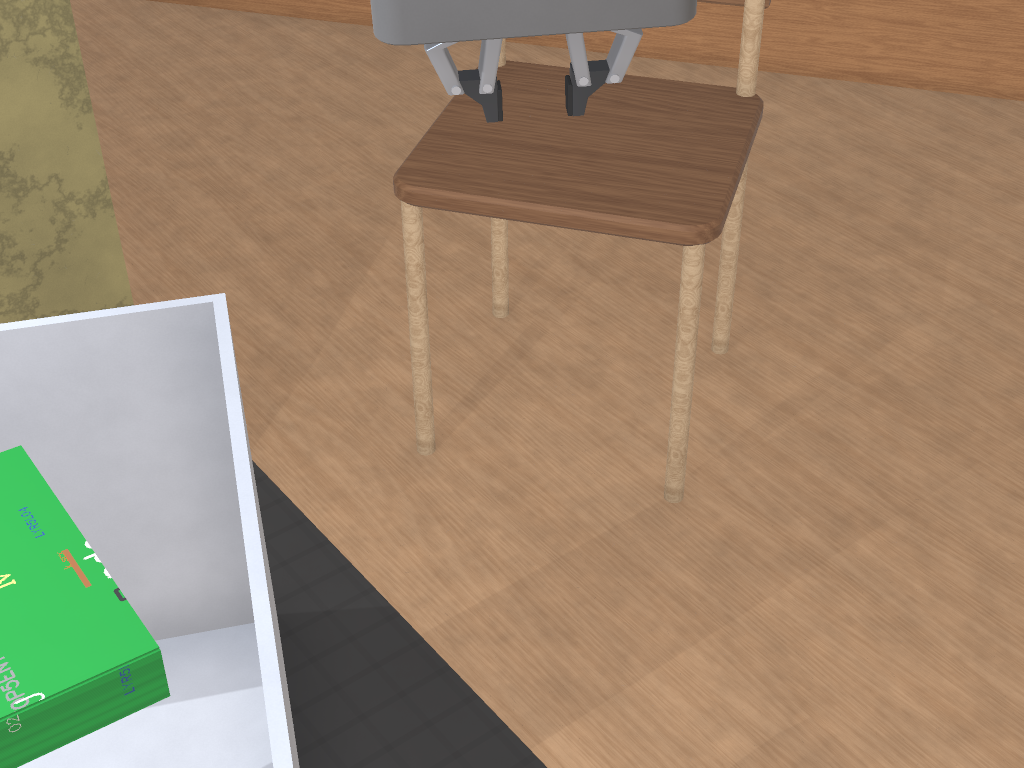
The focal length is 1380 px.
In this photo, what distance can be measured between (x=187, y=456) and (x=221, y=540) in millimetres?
61

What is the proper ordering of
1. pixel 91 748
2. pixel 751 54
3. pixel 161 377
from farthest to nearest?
pixel 751 54 → pixel 91 748 → pixel 161 377

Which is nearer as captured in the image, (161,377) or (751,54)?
(161,377)

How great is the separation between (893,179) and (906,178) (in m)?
0.027

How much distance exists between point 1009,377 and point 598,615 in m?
0.857

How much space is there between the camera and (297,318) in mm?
2366

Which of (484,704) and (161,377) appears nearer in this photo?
(161,377)

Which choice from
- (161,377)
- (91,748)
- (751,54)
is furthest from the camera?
(751,54)

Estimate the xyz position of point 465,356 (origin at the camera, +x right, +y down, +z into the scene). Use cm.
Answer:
(-7.7, -4.5, 227.3)

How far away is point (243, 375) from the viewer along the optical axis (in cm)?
223.7

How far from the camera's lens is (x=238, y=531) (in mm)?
737

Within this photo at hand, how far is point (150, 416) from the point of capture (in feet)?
2.229

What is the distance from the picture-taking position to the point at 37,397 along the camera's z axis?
0.657m

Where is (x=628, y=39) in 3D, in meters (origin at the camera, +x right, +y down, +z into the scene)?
(0.055, -0.163, 0.650)

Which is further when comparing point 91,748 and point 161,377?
point 91,748

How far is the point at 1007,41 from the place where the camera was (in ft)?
9.662

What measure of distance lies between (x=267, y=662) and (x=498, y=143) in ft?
4.848

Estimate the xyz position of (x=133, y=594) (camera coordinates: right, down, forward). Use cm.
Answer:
(-20.5, 11.4, 74.5)

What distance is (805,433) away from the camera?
2.106 m

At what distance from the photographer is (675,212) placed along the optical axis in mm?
1733

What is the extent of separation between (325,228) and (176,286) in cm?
31.4

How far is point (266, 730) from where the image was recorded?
719 millimetres

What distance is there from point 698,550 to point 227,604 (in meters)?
1.217
